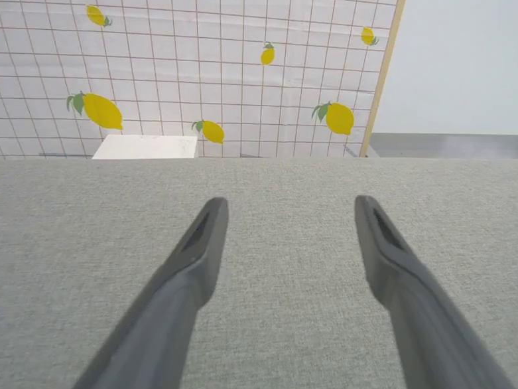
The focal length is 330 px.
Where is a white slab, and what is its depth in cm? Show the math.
Position in the image: (121, 146)
Edges: (99, 147), (195, 147)
Apparent size = 195 - 99 = 96 px
Actual size ≈ 22.4 cm
Distance = focal length * actual size / apparent size = 330 * 22.4 / 96 = 77.0 cm
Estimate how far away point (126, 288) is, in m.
0.195
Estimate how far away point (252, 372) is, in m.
0.160
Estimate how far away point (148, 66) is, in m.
0.728
